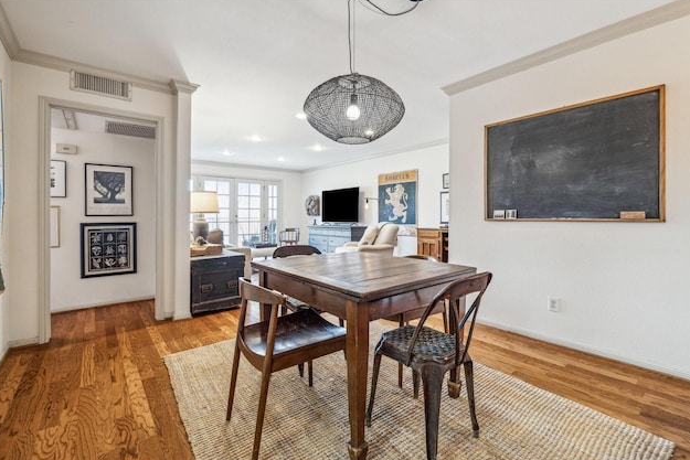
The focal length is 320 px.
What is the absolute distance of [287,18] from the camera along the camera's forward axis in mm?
2180

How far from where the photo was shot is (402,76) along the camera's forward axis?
3084 millimetres

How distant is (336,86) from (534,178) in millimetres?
1947

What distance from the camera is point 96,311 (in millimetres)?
3621

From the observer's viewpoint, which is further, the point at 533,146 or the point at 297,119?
the point at 297,119

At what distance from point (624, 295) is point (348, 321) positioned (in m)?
2.26

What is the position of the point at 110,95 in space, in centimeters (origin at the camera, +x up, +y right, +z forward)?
(127, -220, 298)

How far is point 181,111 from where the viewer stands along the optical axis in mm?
3246

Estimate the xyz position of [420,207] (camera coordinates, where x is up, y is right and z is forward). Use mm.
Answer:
(421, 1426, 6056)

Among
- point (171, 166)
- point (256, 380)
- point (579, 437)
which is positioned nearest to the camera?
point (579, 437)

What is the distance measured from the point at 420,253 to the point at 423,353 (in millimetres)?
4103

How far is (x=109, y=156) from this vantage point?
3.92 m

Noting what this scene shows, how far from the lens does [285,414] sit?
5.64ft

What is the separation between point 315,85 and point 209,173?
17.4 ft

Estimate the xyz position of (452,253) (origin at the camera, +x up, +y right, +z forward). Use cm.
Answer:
(-24, 113, 335)

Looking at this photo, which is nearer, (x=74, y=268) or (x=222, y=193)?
(x=74, y=268)

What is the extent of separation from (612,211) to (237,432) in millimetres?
2869

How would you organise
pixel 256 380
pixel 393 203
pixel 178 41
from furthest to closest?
1. pixel 393 203
2. pixel 178 41
3. pixel 256 380

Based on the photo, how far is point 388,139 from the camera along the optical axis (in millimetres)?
5527

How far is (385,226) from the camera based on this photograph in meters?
5.43

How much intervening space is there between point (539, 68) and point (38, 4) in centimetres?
371

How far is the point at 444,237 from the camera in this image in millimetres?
5086

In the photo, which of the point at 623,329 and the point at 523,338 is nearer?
the point at 623,329
